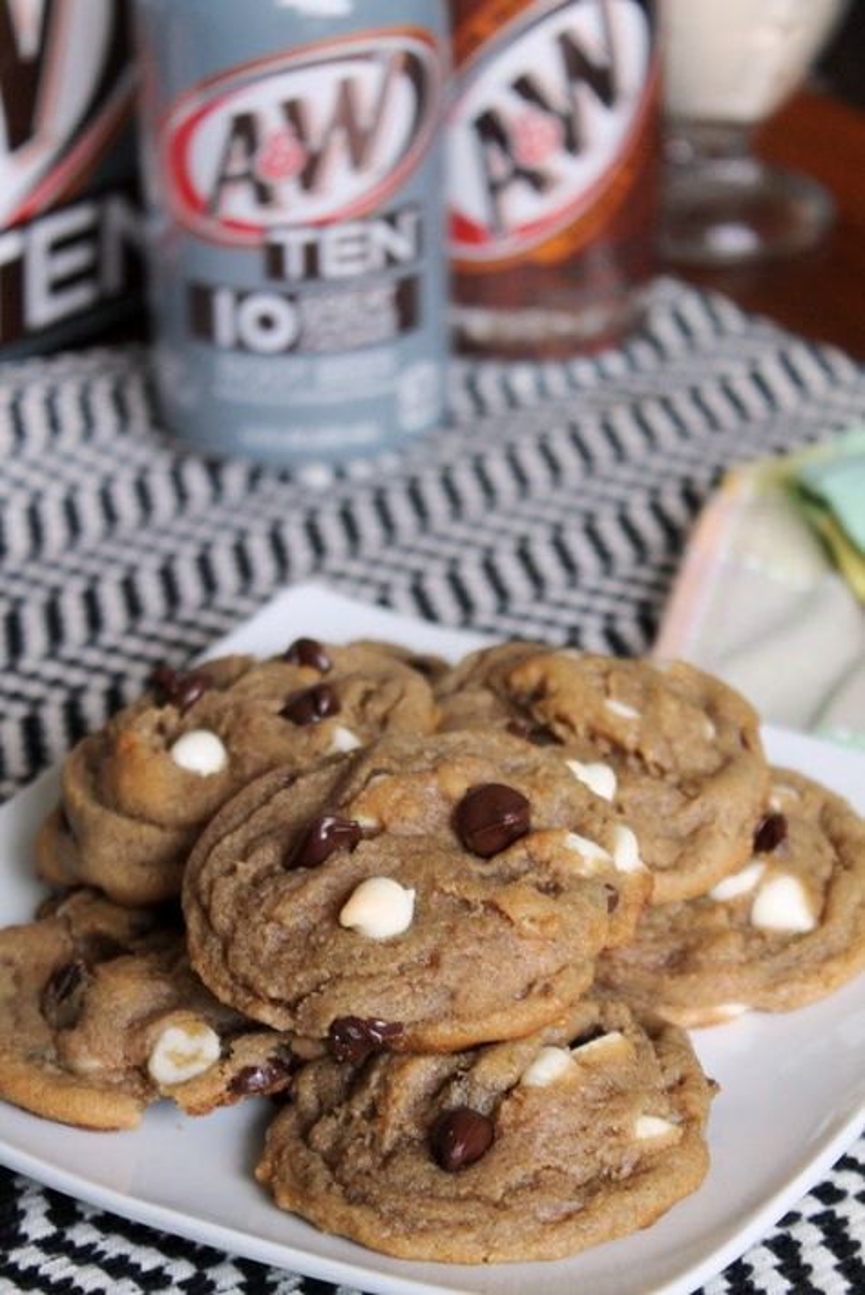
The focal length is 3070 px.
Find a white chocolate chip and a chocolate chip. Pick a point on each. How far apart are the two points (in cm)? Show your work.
White chocolate chip: pixel (378, 909), depth: about 46.1 cm
Chocolate chip: pixel (491, 818), depth: about 47.3 cm
Difference in the image plane: about 2.2 cm
Depth difference = 47.3 - 46.1 = 1.2 cm
Total distance = sqrt(difference in the image plane^2 + depth difference^2) = sqrt(2.2^2 + 1.2^2) = 2.5 cm
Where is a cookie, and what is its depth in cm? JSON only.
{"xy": [413, 890], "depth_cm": 46.6}
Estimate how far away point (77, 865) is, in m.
0.51
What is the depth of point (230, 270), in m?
0.70
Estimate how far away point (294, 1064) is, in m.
0.47
